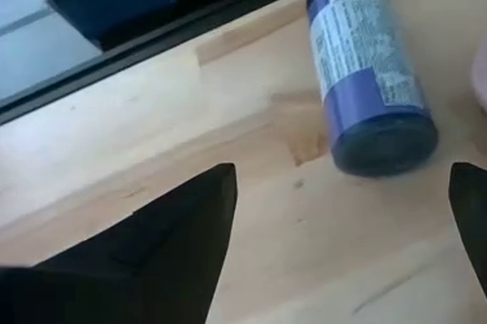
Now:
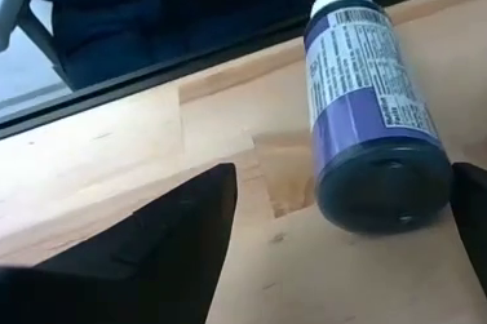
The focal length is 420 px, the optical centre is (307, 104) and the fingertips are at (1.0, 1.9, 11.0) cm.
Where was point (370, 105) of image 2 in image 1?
[371, 85]
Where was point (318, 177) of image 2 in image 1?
[332, 143]
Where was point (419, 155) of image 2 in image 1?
[412, 125]
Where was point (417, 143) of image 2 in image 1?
[410, 117]
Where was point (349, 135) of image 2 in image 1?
[355, 113]
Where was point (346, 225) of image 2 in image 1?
[355, 176]
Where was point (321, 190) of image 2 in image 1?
[335, 153]
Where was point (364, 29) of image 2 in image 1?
[361, 4]
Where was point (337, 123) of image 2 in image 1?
[345, 101]
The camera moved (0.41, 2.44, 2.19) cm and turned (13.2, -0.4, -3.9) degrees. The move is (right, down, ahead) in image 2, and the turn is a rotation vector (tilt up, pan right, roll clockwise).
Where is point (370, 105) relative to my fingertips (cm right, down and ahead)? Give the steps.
Match in image 1: (371, 85)
Lens distortion: small
Without the rotation = (371, 85) rotated by (-13.2, 0.4, 3.9) degrees = (373, 187)
Disparity in y = 187 − 105 = 82 px
Pixels from centre = 187 − 104 = 83 px
Depth = (focal length × move down − pixels from centre × move ahead) ÷ disparity = (420 × 2.44 − 83 × 2.19) ÷ 82 = (1024.8 − 181.77) ÷ 82 = 843.03 ÷ 82 = 10.3 cm
Right of the camera = (x − centre x) × depth ÷ focal length = (370 − 307) × 10.3 ÷ 420 = 1.5 cm
Down from the camera = (y − centre y) × depth ÷ focal length = (105 − 104) × 10.3 ÷ 420 = 0.0 cm
Offset = (right, down, depth) − fingertips = (1.5, 0.0, 10.3) − (1.0, 1.9, 11.0) = (0.5, -1.9, -0.7) cm
Between the fingers? no
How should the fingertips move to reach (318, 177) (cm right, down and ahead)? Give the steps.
Match in image 1: (332, 143)
Lens distortion: small
Without the rotation = (332, 143) rotated by (-13.2, 0.4, 3.9) degrees = (330, 246)
Disparity in y = 246 − 177 = 69 px
Pixels from centre = 246 − 104 = 142 px
Depth = (focal length × move down − pixels from centre × move ahead) ÷ disparity = (420 × 2.44 − 142 × 2.19) ÷ 69 = (1024.8 − 310.98) ÷ 69 = 713.82 ÷ 69 = 10.3 cm
Right of the camera = (x − centre x) × depth ÷ focal length = (318 − 307) × 10.3 ÷ 420 = 0.3 cm
Down from the camera = (y − centre y) × depth ÷ focal length = (177 − 104) × 10.3 ÷ 420 = 1.8 cm
Offset = (right, down, depth) − fingertips = (0.3, 1.8, 10.3) − (1.0, 1.9, 11.0) = (-0.7, -0.1, -0.7) cm
Between the fingers? yes
